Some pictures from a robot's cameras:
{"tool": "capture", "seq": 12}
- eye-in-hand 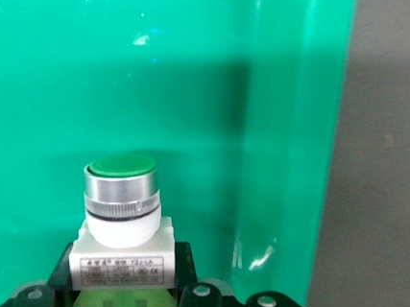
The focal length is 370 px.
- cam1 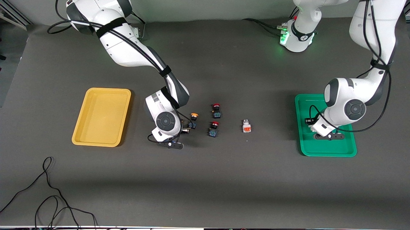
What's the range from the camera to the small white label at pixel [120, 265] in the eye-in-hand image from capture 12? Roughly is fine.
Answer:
13 centimetres.
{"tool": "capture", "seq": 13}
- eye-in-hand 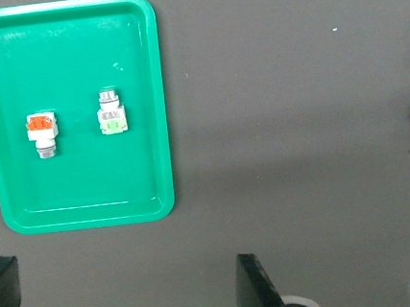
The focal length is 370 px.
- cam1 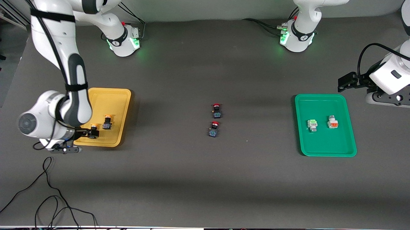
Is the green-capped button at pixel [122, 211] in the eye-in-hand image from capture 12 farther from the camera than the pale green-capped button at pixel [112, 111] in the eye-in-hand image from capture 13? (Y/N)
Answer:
N.
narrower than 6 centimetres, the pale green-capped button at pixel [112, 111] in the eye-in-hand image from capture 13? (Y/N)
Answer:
Y.
